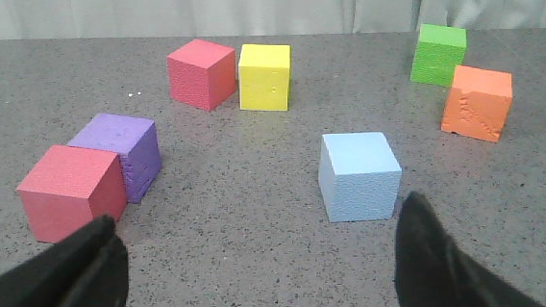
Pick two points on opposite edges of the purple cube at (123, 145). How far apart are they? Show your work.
True size: about 8.3 cm
Endpoints: (93, 117), (156, 176)
Size in the image = sqrt((156 - 93)^2 + (176 - 117)^2) = 86 px
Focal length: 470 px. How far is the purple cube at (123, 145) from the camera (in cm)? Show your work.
Depth = focal length * true size / size in the image = 470 * 8.3 / 86 = 45.4 cm
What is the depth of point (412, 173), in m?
0.498
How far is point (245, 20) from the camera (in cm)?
76.8
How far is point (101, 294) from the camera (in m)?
0.094
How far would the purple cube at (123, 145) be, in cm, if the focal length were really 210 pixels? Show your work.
Depth = focal length * true size / size in the image = 210 * 8.3 / 86 = 20.3 cm
